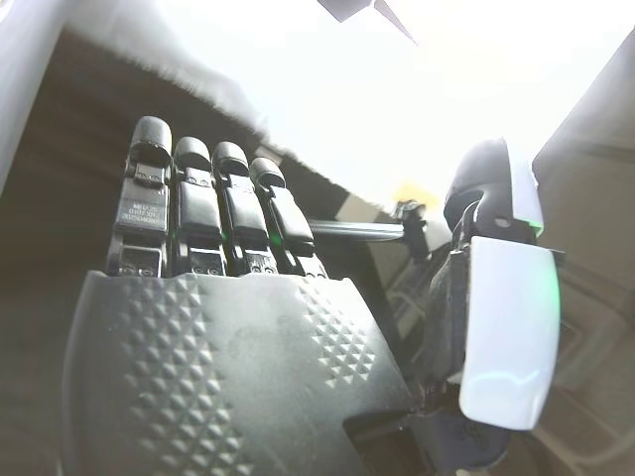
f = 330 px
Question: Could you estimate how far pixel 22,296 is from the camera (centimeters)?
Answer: It's 44.5 centimeters away.

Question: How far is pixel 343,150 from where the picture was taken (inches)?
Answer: Pixel 343,150 sits about 22.6 inches away.

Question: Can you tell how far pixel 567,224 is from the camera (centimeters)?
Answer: 163.1 centimeters or so.

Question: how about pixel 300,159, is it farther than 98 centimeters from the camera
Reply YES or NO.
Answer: NO

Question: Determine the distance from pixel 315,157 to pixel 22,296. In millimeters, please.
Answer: I'd say 480 millimeters.

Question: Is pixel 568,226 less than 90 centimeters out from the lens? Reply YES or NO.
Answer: NO

